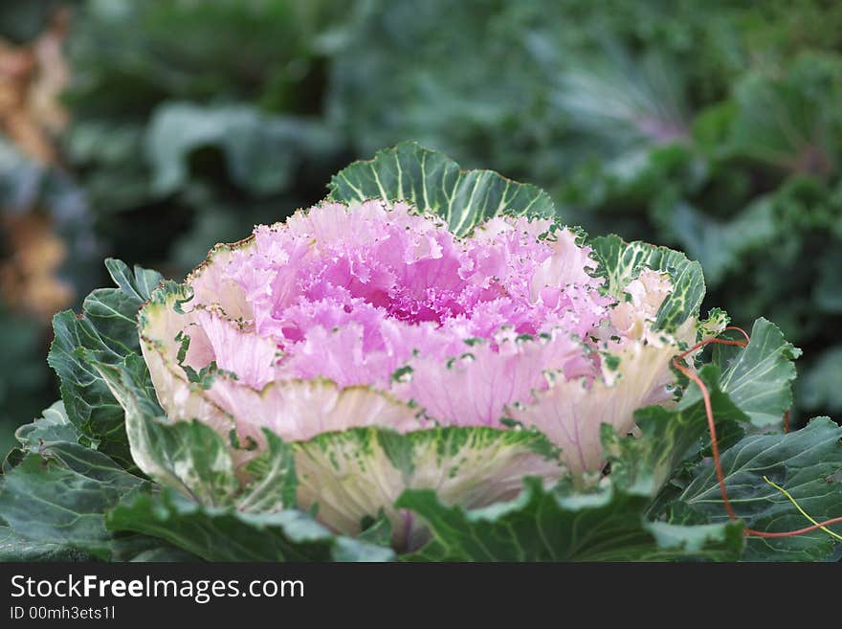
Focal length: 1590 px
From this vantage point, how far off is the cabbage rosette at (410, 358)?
around 54.5 cm
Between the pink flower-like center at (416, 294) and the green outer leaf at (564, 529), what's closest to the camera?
the green outer leaf
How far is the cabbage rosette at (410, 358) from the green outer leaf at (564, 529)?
around 7.8 cm
